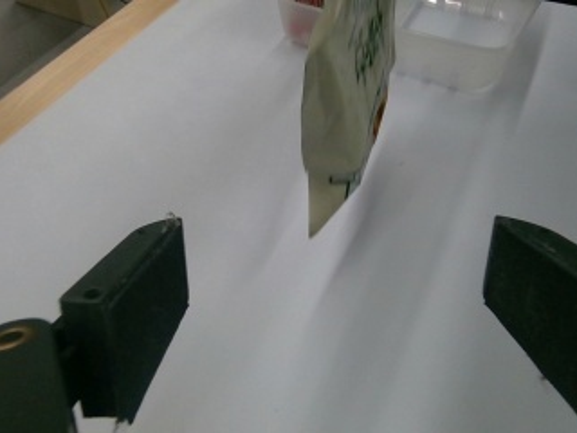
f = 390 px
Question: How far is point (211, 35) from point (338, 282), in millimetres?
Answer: 313 mm

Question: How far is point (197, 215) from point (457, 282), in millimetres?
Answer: 190 mm

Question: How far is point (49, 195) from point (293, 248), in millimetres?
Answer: 207 mm

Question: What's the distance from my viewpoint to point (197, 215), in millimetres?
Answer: 298 mm

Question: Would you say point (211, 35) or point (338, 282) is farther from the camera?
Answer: Point (211, 35)

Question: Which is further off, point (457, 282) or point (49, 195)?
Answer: Point (49, 195)

